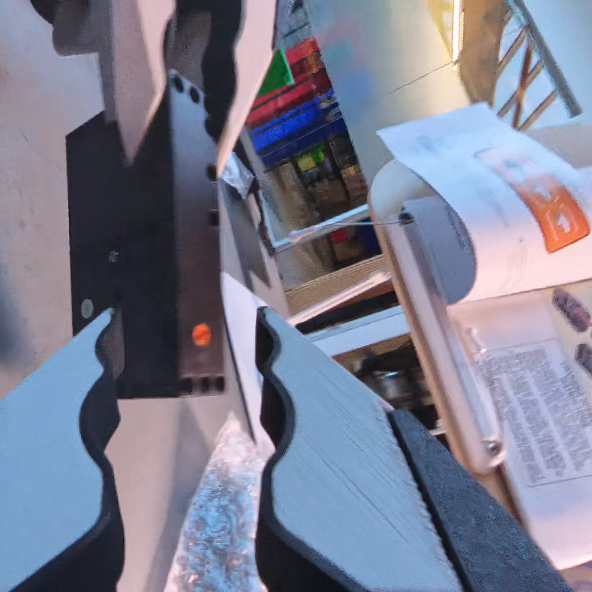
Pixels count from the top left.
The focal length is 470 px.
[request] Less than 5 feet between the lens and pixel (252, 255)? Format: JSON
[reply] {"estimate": true}
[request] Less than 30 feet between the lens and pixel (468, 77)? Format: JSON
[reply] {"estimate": true}
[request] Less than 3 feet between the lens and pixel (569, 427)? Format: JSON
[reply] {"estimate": true}
